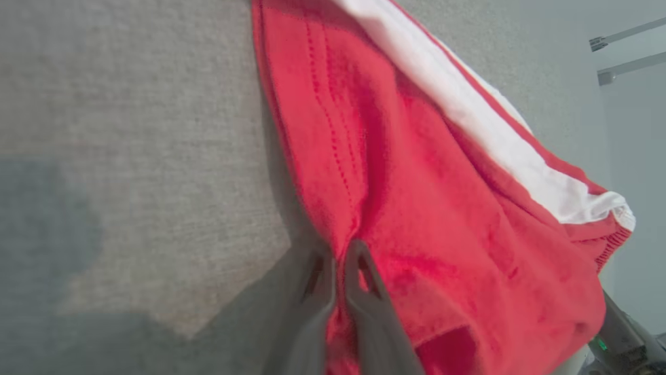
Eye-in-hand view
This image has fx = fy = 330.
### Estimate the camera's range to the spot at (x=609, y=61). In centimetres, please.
106.6

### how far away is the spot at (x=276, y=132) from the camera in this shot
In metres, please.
0.110

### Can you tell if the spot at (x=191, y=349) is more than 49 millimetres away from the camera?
Yes

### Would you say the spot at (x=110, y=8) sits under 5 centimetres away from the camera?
No

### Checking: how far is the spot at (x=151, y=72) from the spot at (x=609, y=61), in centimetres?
141.7

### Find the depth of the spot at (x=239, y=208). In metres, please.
0.098

